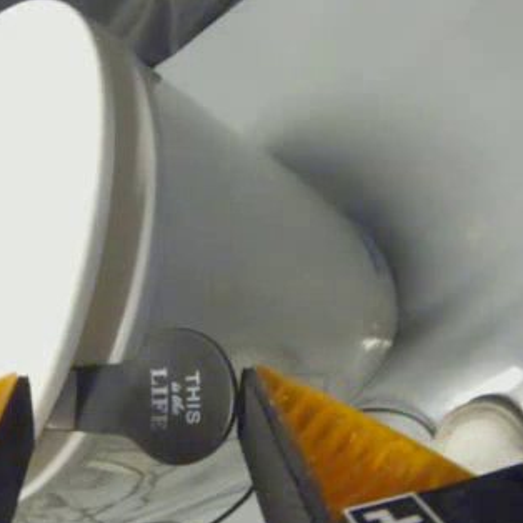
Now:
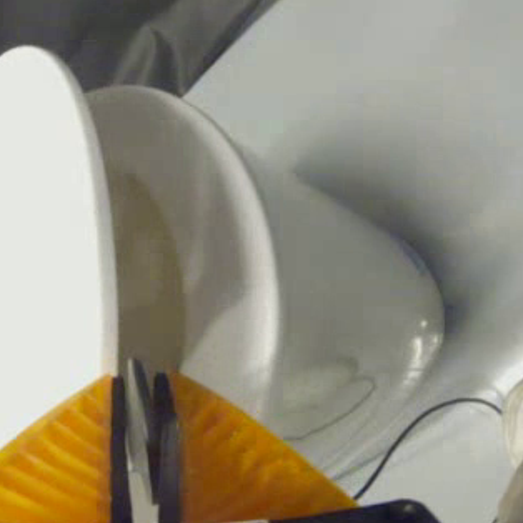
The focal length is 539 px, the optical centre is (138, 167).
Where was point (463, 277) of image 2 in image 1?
[427, 288]
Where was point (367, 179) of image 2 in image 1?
[340, 163]
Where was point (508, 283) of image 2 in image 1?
[474, 304]
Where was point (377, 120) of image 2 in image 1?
[362, 104]
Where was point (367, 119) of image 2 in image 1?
[352, 101]
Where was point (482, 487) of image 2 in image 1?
hidden
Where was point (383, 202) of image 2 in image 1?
[353, 190]
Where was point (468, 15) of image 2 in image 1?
[479, 9]
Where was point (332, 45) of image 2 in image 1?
[331, 22]
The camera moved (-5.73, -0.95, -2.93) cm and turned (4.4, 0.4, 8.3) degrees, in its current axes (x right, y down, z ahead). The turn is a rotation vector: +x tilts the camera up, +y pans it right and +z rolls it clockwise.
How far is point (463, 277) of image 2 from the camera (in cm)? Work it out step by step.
Same point in image 1: (427, 288)
Lens distortion: too large to triangulate
Depth: about 53.8 cm
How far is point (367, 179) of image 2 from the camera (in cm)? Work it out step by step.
Same point in image 1: (340, 163)
Lens distortion: too large to triangulate
Depth: about 68.1 cm
